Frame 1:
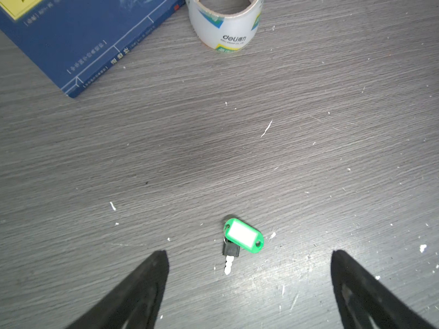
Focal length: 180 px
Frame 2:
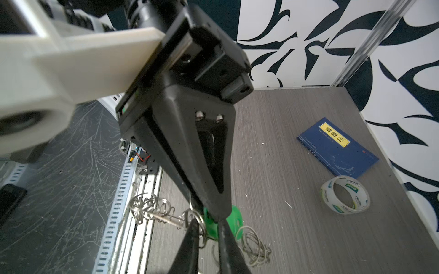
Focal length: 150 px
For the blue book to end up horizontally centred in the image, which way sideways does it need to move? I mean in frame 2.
left

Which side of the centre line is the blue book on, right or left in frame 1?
left

